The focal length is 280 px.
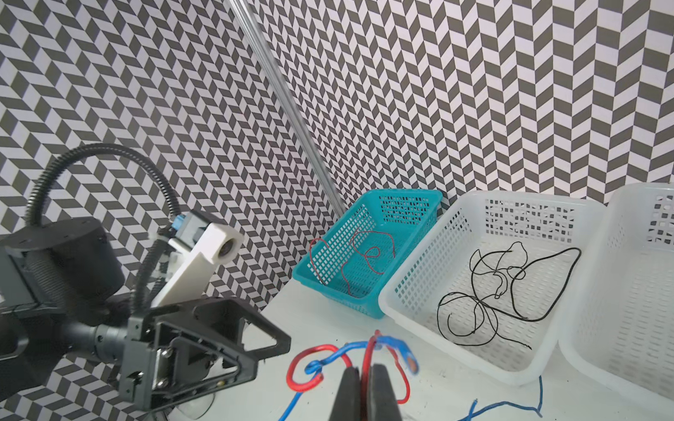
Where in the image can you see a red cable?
(368, 254)

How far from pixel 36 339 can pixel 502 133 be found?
2.185ft

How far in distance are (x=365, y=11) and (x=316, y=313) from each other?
64.6 centimetres

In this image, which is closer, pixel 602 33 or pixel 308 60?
pixel 602 33

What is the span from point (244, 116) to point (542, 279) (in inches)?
30.74

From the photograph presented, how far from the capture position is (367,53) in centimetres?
59.8

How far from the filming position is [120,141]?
0.607 m

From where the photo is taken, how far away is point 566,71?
15.68 inches

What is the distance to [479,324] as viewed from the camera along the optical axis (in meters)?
0.485

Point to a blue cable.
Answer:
[343, 348]

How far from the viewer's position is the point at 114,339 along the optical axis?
0.236 m

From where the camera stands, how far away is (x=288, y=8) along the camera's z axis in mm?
667

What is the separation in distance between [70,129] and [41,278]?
1.559ft

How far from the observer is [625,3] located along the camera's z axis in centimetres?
32.9

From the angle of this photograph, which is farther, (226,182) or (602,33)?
(226,182)

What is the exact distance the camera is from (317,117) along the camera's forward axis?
83.1 centimetres

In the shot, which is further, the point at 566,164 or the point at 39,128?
the point at 39,128

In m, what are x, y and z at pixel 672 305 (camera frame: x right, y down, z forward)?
(0.478, 0.127, 0.368)

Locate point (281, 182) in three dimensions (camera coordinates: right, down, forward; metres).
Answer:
(-0.170, -0.079, 0.874)
